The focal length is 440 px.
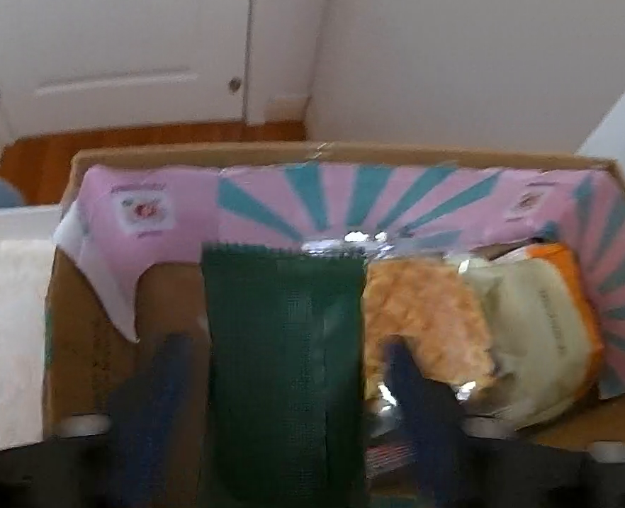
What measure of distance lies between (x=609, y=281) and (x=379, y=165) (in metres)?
0.183

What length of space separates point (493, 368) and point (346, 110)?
2.672 feet

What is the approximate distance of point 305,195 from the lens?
0.214 m

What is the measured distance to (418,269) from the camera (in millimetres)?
226

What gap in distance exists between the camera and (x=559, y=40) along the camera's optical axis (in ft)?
1.027

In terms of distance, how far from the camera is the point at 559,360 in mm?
215

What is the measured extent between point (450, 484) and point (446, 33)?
562 mm

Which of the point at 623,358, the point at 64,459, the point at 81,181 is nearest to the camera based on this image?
the point at 64,459

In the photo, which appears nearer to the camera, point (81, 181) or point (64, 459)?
point (64, 459)

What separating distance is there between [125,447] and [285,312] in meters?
0.061

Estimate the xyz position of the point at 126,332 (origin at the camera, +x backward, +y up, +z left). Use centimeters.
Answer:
(-20.3, -4.0, 9.3)

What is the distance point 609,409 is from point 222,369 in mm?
253

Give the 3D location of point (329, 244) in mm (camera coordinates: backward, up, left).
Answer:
(-254, 5, -10)

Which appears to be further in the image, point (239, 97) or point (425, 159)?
point (239, 97)

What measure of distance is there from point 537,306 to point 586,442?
0.085 metres

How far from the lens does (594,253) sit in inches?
10.05

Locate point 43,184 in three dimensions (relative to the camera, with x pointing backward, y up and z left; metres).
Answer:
(-1.099, 0.197, 0.788)

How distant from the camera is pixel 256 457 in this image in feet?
0.351

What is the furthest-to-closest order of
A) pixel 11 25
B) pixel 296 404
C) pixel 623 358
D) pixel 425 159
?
pixel 11 25
pixel 623 358
pixel 425 159
pixel 296 404

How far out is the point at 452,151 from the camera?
0.204 m

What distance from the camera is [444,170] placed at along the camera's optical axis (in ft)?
0.692

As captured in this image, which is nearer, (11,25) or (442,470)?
(442,470)

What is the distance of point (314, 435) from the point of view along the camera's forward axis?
0.357 ft
